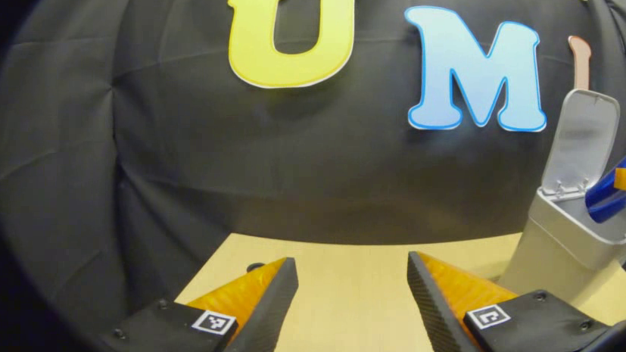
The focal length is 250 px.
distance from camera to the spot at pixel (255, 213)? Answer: approximately 638mm
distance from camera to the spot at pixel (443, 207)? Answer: approximately 524mm
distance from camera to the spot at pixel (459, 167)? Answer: approximately 484mm
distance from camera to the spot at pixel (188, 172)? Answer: approximately 634mm
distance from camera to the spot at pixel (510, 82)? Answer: approximately 390mm
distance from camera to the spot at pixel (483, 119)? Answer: approximately 436mm
